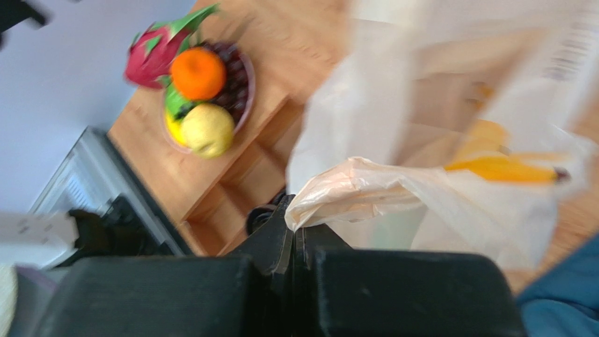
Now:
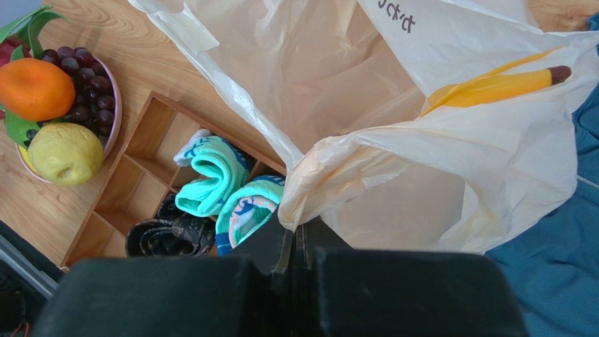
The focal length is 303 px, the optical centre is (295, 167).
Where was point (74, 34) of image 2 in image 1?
[223, 25]
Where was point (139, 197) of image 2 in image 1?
[252, 179]
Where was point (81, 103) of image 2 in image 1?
[225, 91]
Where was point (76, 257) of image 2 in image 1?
[192, 217]
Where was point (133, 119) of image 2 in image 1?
[259, 111]
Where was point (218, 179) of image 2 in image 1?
hidden
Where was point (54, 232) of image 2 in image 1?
[173, 189]
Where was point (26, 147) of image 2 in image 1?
[177, 118]
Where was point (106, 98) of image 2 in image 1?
[245, 90]
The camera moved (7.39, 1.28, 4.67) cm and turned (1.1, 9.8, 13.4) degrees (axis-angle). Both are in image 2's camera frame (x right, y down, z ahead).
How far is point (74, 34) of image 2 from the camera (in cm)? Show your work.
Same point in image 1: (223, 25)
Lens distortion: small
Without the rotation = (223, 25) rotated by (-1.1, -9.8, -13.4) degrees = (134, 51)
Parallax in x = 134 - 74 = 60 px
Pixels from centre = 134 - 295 = -161 px
Depth = (focal length × move right - pixels from centre × move ahead) / parallax = (303 × 7.39 - (-161) × 4.67) / 60 = (2239.17 - (-751.87)) / 60 = 2991.04 / 60 = 49.9 cm
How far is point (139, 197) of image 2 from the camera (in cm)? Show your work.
Same point in image 1: (252, 179)
Lens distortion: small
Without the rotation = (252, 179) rotated by (-1.1, -9.8, -13.4) degrees = (203, 202)
Parallax in x = 203 - 139 = 64 px
Pixels from centre = 203 - 295 = -92 px
Depth = (focal length × move right - pixels from centre × move ahead) / parallax = (303 × 7.39 - (-92) × 4.67) / 64 = (2239.17 - (-429.64)) / 64 = 2668.81 / 64 = 41.7 cm
